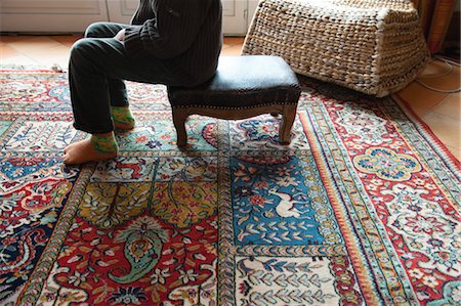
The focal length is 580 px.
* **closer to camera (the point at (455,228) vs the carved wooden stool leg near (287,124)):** point at (455,228)
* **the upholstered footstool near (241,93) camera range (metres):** 1.97
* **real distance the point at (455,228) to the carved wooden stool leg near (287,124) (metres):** 0.67
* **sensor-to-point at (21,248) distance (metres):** 1.66
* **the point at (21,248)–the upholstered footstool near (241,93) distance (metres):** 0.85
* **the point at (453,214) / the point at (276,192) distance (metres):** 0.55
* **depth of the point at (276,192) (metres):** 1.88
